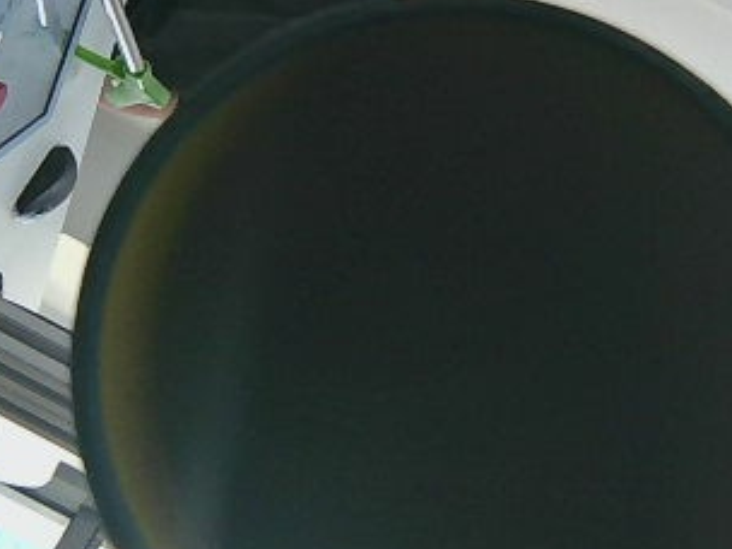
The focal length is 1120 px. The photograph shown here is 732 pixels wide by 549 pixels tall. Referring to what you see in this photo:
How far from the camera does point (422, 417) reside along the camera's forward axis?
161 millimetres

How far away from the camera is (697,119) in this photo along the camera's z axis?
0.443 feet

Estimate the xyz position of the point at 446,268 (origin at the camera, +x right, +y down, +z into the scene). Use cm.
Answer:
(1.1, -0.1, 15.9)

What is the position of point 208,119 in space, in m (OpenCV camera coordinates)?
(-0.018, -0.018, 0.130)

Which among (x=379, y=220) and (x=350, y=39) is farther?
(x=379, y=220)

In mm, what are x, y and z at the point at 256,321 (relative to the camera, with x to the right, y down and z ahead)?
(-15, 6, 156)

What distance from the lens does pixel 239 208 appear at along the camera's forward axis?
0.144 meters

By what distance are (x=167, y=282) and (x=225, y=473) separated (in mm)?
28

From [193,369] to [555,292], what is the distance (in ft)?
0.165

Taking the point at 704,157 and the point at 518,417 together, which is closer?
the point at 704,157

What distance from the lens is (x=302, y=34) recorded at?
0.129 metres

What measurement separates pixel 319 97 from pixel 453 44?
1.8cm

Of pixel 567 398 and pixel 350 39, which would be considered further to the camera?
pixel 567 398

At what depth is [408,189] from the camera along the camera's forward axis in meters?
0.152

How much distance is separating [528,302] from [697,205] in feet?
0.091

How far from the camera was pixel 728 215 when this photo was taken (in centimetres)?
14.0

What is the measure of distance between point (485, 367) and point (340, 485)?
26mm

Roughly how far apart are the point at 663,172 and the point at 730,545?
4.8cm

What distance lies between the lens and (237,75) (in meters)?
0.129

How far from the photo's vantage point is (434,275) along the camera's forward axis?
0.160 meters

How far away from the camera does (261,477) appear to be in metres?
0.155
